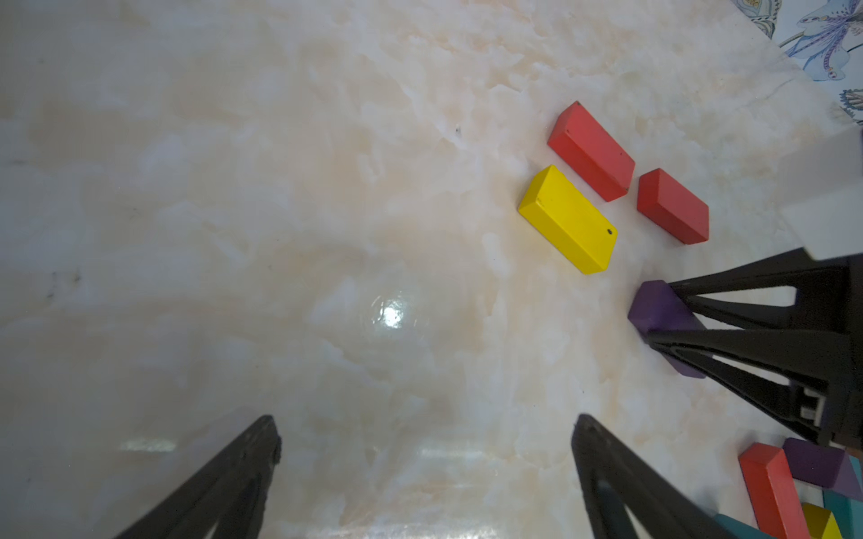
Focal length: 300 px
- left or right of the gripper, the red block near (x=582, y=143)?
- right
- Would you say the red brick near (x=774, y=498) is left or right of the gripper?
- right
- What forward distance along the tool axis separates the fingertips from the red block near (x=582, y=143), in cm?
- roughly 13.8 cm
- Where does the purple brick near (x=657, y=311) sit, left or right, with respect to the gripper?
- right
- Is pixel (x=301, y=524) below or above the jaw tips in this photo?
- below
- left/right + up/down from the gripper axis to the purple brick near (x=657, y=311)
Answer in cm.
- right 14.2 cm and down 2.2 cm
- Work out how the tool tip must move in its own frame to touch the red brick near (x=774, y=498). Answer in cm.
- right 23.0 cm, down 13.3 cm and forward 5.0 cm
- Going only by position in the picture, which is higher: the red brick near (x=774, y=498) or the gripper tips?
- the gripper tips
